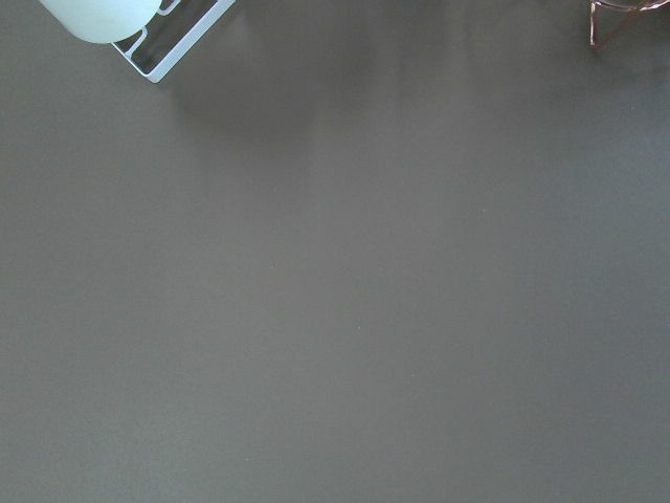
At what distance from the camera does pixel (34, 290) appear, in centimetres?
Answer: About 38.8 cm
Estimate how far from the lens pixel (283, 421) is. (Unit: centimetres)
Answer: About 36.4 cm
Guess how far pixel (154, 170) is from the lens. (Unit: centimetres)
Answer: About 37.8 cm
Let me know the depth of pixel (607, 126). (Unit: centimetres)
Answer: About 34.2 cm
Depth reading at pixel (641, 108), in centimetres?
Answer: About 34.0 cm
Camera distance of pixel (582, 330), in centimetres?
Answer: About 34.3 cm
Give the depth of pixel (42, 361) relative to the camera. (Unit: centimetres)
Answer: About 38.6 cm
